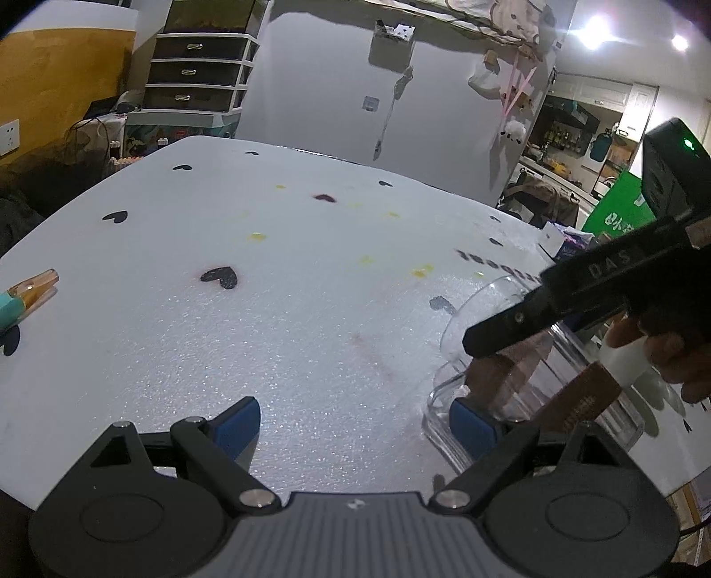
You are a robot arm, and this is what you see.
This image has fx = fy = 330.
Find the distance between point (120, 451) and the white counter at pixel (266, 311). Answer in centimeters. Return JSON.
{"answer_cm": 15.2}
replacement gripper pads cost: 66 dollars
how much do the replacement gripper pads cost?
they cost 66 dollars.
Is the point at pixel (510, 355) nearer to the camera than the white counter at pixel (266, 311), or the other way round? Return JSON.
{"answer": "point at pixel (510, 355)"}
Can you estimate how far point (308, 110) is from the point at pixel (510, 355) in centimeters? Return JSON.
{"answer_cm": 121.5}
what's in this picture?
a white tabletop with dark heart shapes on it, seen from above a black gripper, with a clear plastic container and another black device on the right.
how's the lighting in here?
bright indoor light, with some ceiling glare
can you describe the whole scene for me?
a big white surface dotted with dark hearts and some yellow marks fills most of the view, with black gripper jaws with blue pads at the bottom. on the right, a hand is near a black device marked das and a clear plastic container. behind it all there's a pale wall, a set of dark drawers in a white frame and a kitchen area.
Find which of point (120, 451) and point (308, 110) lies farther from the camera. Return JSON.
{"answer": "point (308, 110)"}
